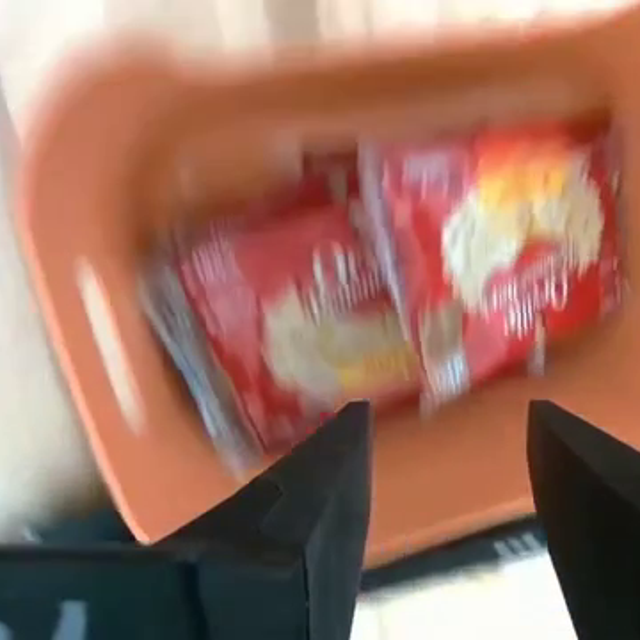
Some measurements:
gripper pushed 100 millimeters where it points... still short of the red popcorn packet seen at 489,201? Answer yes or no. yes
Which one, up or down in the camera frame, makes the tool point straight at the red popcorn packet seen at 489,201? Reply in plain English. In the wrist camera image, pointing straight at the red popcorn packet seen at 489,201 requires the gripper to move up.
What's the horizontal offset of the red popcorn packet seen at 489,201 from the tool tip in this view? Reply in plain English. To be in line with the red popcorn packet seen at 489,201, the fingertips should slide 30 millimeters to the right.
